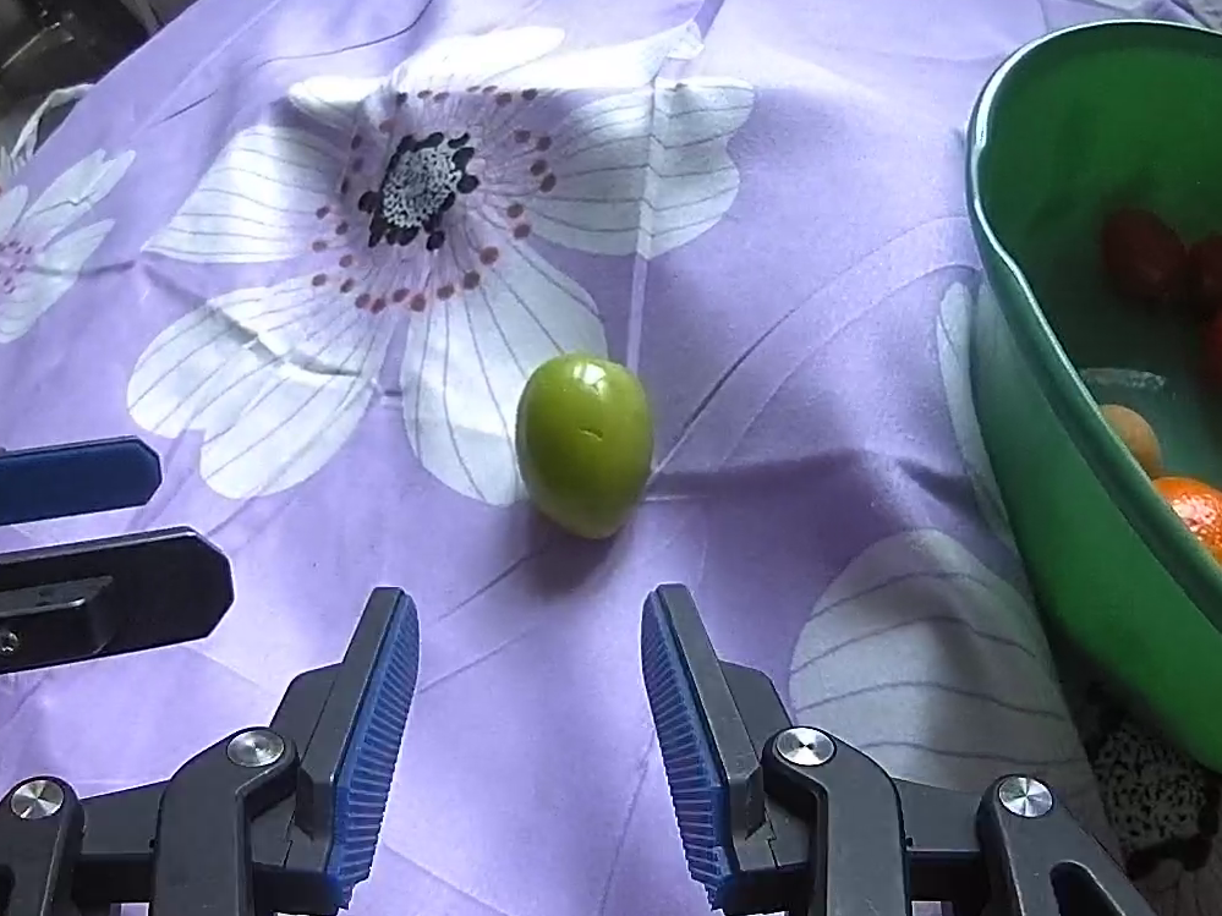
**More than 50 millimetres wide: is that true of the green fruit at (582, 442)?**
nope

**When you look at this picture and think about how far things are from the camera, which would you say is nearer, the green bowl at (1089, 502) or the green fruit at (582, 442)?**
green bowl

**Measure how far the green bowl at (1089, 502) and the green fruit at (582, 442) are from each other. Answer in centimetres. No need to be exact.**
11

